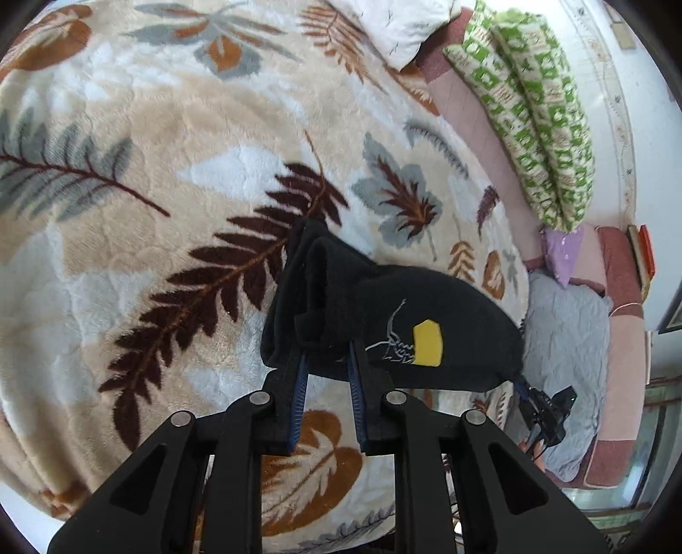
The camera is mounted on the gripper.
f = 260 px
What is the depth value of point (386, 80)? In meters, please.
0.286 m
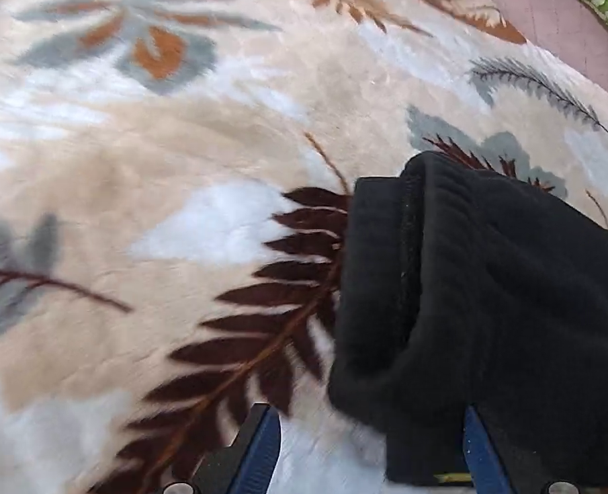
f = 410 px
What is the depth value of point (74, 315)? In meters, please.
0.137 m
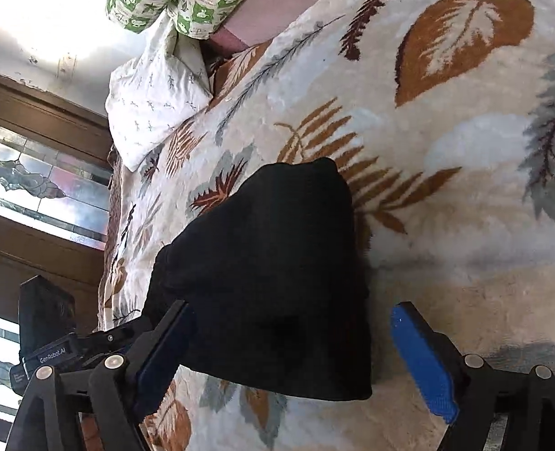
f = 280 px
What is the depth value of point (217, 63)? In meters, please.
0.482 m
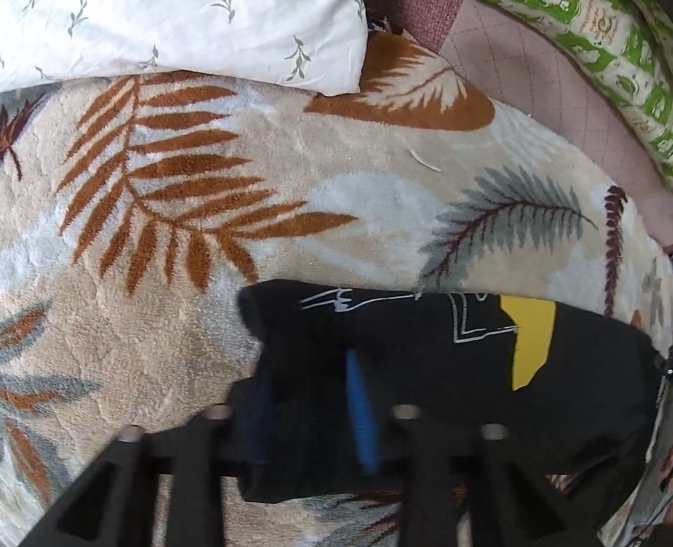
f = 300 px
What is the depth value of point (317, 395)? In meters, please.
0.116 m
